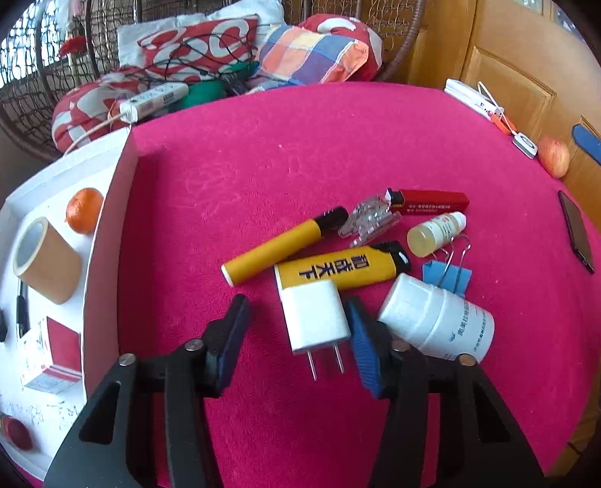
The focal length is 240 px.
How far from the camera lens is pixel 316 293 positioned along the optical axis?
0.105 meters

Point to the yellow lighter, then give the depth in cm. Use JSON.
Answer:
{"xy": [337, 268], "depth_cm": 12.5}

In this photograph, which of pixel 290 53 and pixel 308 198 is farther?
pixel 290 53

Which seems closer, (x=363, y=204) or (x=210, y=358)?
(x=210, y=358)

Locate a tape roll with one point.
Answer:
[46,262]

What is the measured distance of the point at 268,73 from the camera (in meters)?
0.437

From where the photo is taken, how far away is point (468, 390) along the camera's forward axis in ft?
0.164

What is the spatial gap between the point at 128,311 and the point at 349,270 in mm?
138

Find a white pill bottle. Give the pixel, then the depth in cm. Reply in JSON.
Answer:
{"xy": [437, 320], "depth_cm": 8.7}

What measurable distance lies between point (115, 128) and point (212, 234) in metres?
0.319

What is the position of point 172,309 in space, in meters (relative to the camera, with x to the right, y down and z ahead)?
(-0.075, 0.039, 0.121)

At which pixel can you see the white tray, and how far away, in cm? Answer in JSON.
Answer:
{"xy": [107, 239], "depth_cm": 11.6}

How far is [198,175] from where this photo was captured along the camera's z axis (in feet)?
0.613

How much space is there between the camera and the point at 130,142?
171 mm

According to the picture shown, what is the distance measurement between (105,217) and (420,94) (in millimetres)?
523

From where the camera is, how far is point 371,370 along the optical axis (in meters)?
0.073

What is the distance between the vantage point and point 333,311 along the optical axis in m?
0.099

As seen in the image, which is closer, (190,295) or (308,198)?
(190,295)

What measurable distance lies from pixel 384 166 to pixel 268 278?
0.150 m

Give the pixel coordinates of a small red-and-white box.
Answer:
(50,358)

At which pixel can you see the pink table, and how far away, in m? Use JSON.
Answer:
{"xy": [337, 147], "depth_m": 0.215}

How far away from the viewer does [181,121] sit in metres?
0.253

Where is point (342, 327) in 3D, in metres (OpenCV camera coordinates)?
(0.018, 0.035, 0.095)
